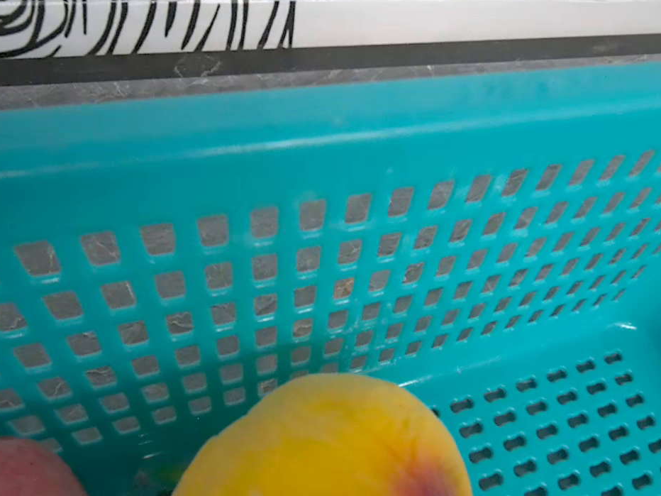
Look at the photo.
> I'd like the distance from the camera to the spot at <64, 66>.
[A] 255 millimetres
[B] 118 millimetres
A
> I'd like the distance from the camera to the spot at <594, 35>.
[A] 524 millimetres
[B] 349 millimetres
B
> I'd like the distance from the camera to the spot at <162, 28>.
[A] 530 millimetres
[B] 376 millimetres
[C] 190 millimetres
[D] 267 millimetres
D
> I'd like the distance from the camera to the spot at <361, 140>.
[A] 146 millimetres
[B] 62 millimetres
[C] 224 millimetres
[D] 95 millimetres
D
